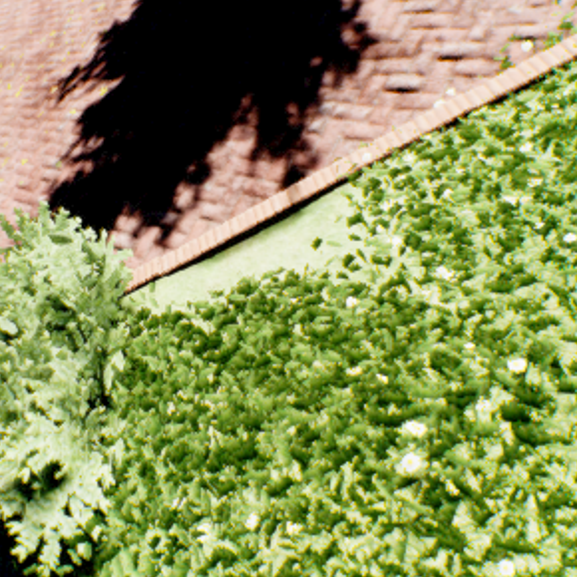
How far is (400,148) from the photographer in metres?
4.60

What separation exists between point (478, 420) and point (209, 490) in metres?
1.31

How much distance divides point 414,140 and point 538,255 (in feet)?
4.21

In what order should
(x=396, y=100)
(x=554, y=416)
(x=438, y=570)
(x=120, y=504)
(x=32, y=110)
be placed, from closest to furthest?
(x=438, y=570) < (x=554, y=416) < (x=120, y=504) < (x=396, y=100) < (x=32, y=110)

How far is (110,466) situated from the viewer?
369 centimetres

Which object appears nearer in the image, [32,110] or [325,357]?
[325,357]

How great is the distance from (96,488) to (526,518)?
83.5 inches

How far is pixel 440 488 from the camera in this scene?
9.21ft

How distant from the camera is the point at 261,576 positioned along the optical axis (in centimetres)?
291

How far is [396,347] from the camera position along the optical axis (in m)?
3.61

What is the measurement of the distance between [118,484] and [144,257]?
82.3 inches

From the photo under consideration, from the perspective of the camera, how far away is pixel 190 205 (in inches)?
210

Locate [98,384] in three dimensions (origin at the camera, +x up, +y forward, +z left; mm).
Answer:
(-606, 3940, 1216)

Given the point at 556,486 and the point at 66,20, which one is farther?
the point at 66,20

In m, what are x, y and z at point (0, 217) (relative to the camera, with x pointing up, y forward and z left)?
(0.52, 4.36, 2.12)

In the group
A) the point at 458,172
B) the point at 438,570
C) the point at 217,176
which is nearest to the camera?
the point at 438,570

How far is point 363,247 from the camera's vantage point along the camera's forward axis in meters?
4.33

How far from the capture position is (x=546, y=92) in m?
4.40

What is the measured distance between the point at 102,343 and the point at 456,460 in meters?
2.42

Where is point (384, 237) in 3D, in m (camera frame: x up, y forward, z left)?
(0.34, 4.28, -0.57)

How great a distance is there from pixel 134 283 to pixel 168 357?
1.22 metres

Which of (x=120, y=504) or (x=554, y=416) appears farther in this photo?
(x=120, y=504)

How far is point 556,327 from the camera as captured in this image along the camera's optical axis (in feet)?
11.5
